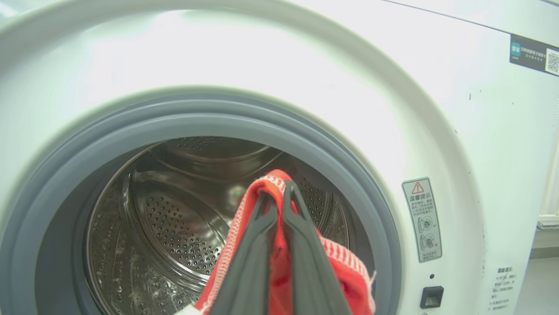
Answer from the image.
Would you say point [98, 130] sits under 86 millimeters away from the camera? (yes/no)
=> no
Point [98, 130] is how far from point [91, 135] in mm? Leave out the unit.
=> 7
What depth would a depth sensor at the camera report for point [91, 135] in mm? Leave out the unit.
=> 161
